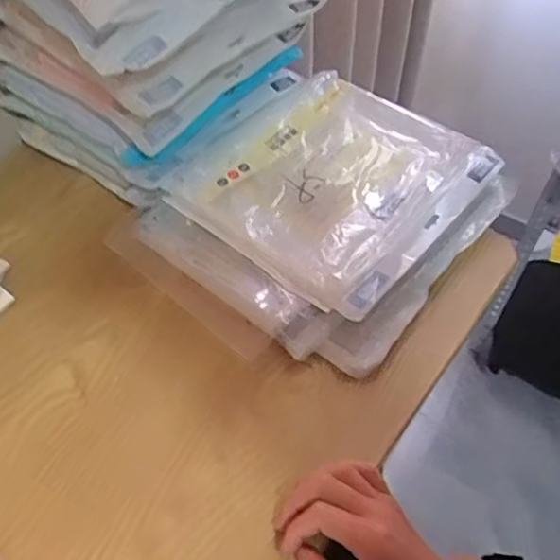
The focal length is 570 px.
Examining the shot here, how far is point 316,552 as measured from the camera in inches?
16.06

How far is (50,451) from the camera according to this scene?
18.69 inches

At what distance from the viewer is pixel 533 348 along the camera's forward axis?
1229 mm

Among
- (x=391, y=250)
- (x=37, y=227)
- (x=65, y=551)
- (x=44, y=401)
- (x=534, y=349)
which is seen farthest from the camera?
(x=534, y=349)

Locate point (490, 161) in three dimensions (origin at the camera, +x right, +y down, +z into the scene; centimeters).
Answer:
(24.4, -13.7, 65.5)

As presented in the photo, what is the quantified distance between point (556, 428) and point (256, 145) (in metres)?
1.036

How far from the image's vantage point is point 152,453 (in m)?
0.470

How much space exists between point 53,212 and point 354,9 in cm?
62.2

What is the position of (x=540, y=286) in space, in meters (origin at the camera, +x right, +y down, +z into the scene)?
(0.580, 0.014, 1.259)

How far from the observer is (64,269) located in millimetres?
588

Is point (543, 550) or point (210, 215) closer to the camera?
point (210, 215)

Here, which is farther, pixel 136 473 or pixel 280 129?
pixel 280 129

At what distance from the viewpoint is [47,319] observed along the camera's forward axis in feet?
1.836

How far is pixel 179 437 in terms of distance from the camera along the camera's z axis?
18.62 inches

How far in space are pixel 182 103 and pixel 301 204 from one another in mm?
163

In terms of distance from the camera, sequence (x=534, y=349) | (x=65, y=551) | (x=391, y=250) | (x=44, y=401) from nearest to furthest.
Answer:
(x=65, y=551) → (x=44, y=401) → (x=391, y=250) → (x=534, y=349)

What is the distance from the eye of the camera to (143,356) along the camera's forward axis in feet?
1.720

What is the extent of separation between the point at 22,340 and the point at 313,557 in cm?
33.9

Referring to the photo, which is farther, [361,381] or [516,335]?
[516,335]

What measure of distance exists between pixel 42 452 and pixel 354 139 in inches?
18.71

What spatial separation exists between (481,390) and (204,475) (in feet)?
3.367

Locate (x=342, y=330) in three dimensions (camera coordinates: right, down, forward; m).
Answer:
(0.058, 0.047, 0.523)

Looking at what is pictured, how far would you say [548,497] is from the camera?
1263mm
